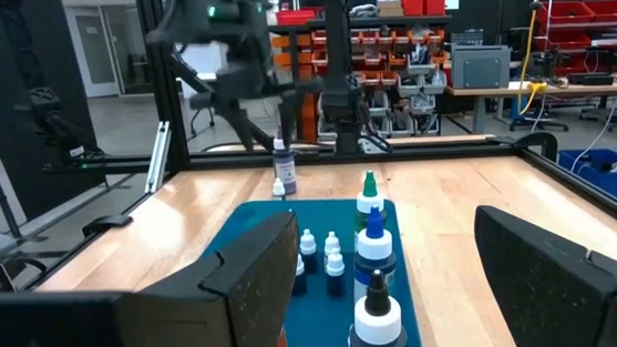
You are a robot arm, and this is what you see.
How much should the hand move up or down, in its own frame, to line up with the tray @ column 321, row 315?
21 centimetres down
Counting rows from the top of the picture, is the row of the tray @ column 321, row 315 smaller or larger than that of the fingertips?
larger
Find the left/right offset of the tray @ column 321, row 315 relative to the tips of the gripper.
4 centimetres left
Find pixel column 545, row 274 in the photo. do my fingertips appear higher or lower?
higher
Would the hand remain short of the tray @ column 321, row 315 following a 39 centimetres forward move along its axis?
no
